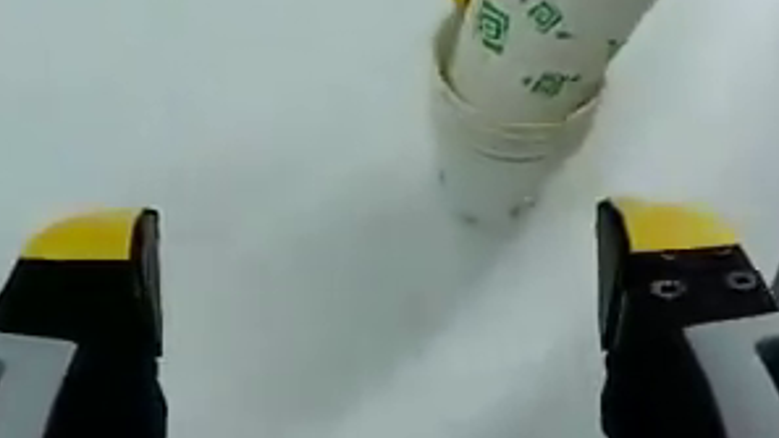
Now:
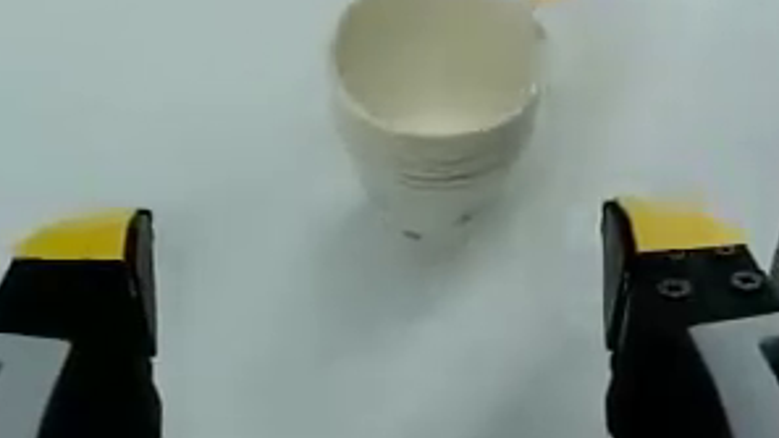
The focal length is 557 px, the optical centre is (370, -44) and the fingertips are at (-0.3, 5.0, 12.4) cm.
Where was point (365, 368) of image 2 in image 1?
[382, 352]
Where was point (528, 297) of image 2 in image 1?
[538, 304]
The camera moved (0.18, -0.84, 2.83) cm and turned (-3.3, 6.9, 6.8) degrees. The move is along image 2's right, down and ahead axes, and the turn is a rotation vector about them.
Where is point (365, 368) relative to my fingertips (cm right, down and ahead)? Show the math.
In image 1: (382, 352)
Lens distortion: too large to triangulate
Depth ≈ 18.8 cm
Right of the camera ≈ -0.2 cm
Down from the camera ≈ 17.4 cm
From the fingertips = (right, down, depth) - fingertips = (-0.2, 17.4, 18.8) - (-0.3, 5.0, 12.4) = (0.1, 12.4, 6.4) cm
If I closed now, would that point be between the fingertips? no
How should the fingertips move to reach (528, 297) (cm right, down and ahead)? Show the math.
In image 1: (538, 304)
Lens distortion: large, but it mostly cancels out here
With the camera's turn undone = (538, 304) rotated by (3.3, -6.9, -6.8) degrees = (498, 234)
Shift in y = 234 - 297 = -63 px
Pixels from centre = 234 - (-44) = 278 px
Depth = (focal length × move down - pixels from centre × move ahead) / shift = (557 × (-0.84) - 278 × 2.83) / (-63) = (-467.88 - 786.74) / (-63) = -1254.62 / (-63) = 19.9 cm
Right of the camera ≈ 6.8 cm
Down from the camera ≈ 14.6 cm
From the fingertips = (right, down, depth) - fingertips = (6.8, 14.6, 19.9) - (-0.3, 5.0, 12.4) = (7.1, 9.6, 7.5) cm
If I closed now, would that point be between the fingertips? no
